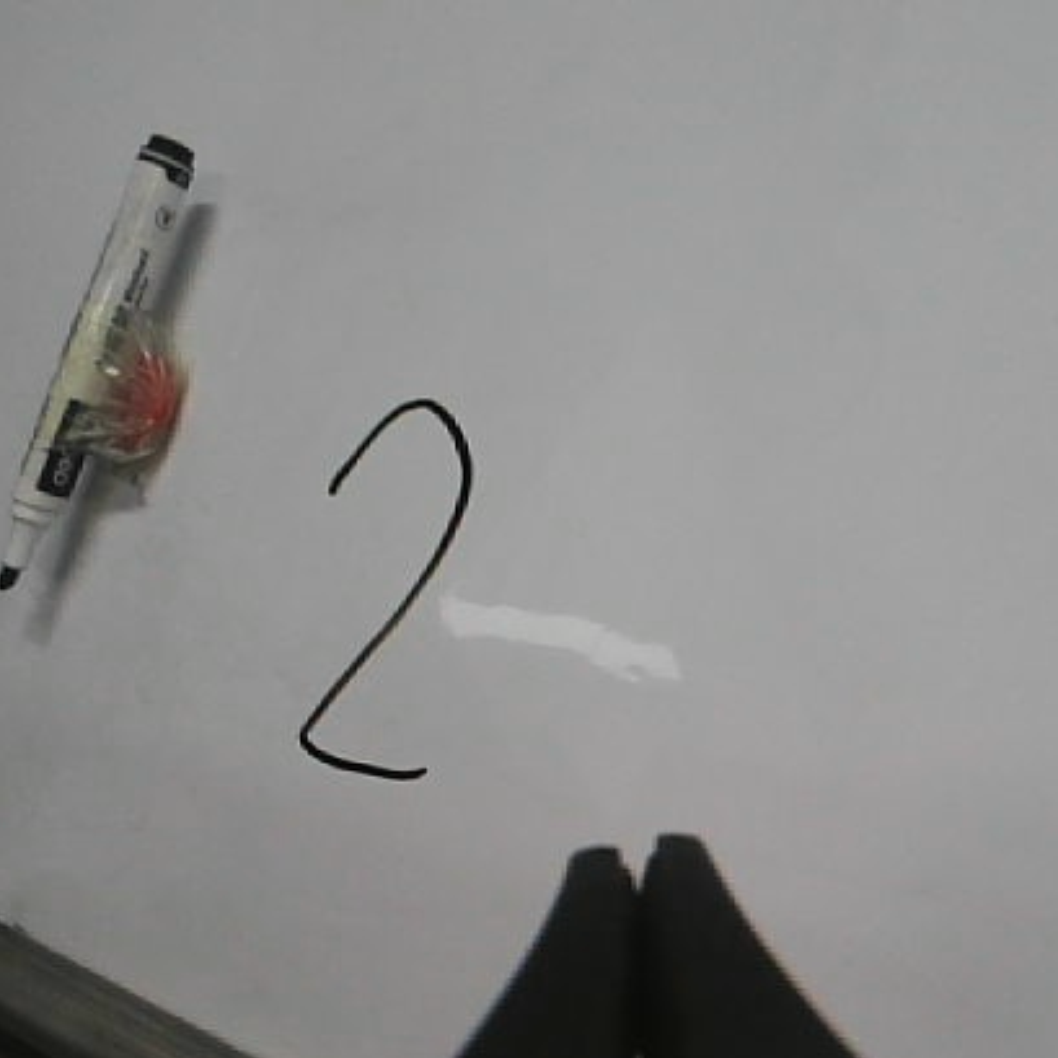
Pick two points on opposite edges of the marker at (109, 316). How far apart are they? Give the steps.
Physical size ~ 14.0 cm
Edges: (7, 587), (176, 143)
Apparent size = sqrt((176 - 7)**2 + (587 - 143)**2) = 475 px
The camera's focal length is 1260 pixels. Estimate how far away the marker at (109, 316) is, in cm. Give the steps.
Distance = focal length * physical size / apparent size = 1260 * 14.0 / 475 = 37.1 cm
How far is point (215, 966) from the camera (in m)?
0.33
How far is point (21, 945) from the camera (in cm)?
36.5
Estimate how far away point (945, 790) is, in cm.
24.5
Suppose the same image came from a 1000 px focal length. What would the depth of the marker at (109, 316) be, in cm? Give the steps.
Distance = focal length * physical size / apparent size = 1000 * 14.0 / 475 = 29.5 cm
